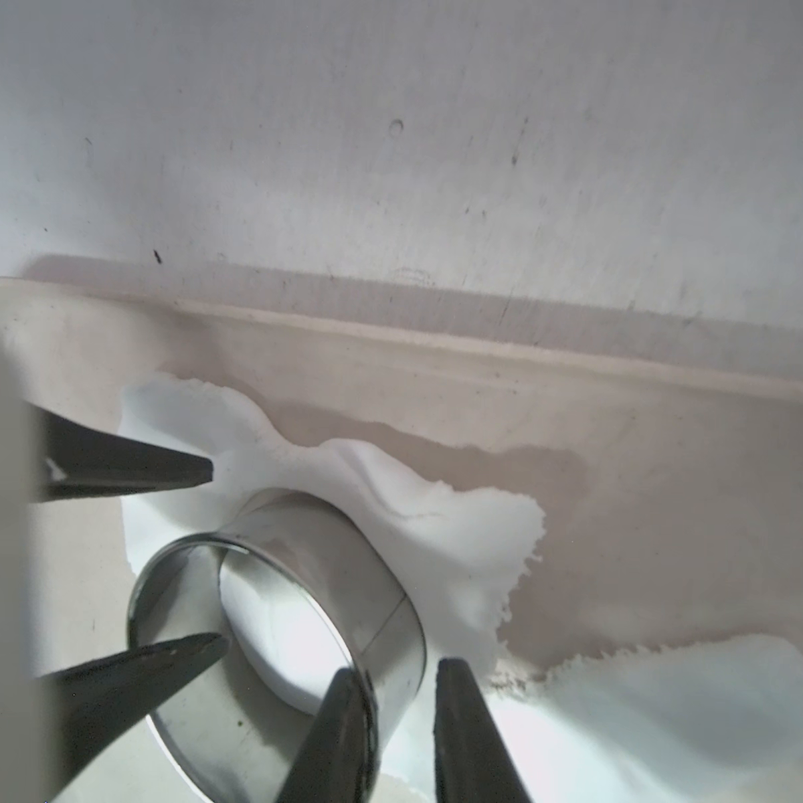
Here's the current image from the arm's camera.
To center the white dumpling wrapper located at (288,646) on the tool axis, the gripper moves 2.6 cm left and 3.0 cm down.
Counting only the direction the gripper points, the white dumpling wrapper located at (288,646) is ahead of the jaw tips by 2.9 cm.
